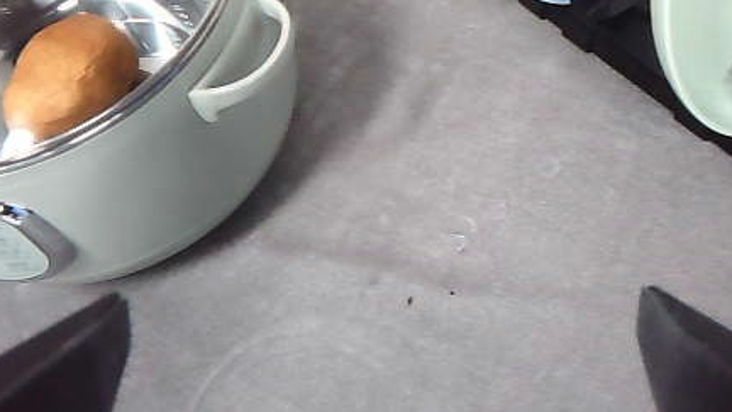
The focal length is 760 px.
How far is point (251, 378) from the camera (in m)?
0.41
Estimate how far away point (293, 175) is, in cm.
49.0
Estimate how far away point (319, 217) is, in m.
0.47
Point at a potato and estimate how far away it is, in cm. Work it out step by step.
Pixel: (77, 66)
Edges: (4, 109), (127, 39)
Size in pixels = √((127 - 4)² + (109 - 39)²) = 142 px
Actual size ≈ 8.1 cm
Depth = focal length × actual size / size in pixels = 760 × 8.1 / 142 = 43.4 cm
